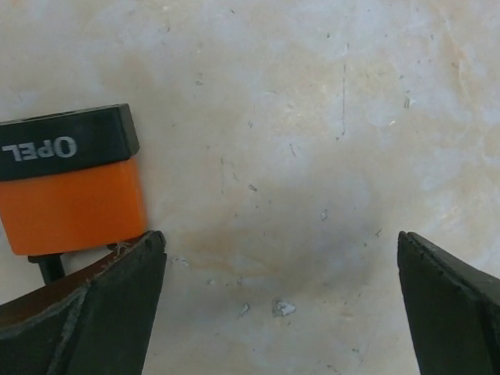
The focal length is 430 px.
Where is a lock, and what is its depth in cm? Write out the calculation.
Location: (55, 164)
Opposite edges: (45, 116), (78, 249)
Apparent size = sqrt((78 - 45)^2 + (249 - 116)^2) = 137 px
Real size ≈ 4.2 cm
Distance = focal length * real size / apparent size = 430 * 4.2 / 137 = 13.2 cm
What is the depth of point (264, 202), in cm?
15.7
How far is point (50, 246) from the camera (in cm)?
13.3
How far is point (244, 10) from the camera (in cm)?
14.4
